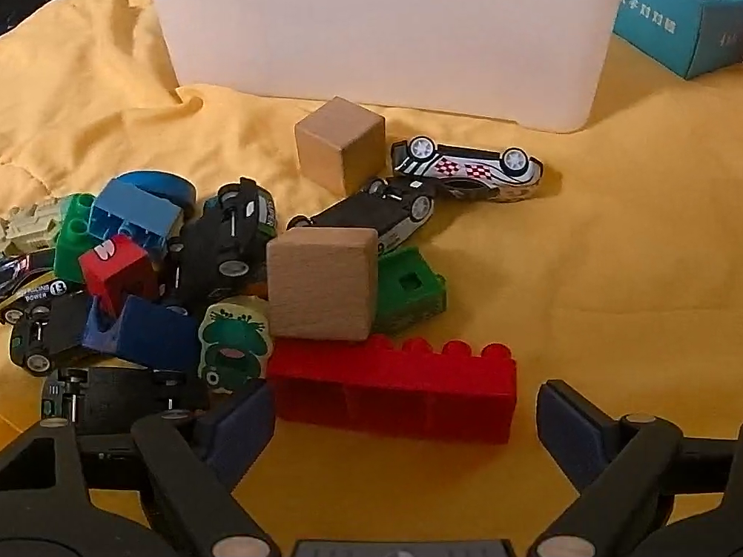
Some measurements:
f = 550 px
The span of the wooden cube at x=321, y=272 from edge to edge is 3 centimetres.
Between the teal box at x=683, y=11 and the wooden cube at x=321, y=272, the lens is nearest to the wooden cube.
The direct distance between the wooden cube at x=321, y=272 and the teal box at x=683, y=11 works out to 31 centimetres.
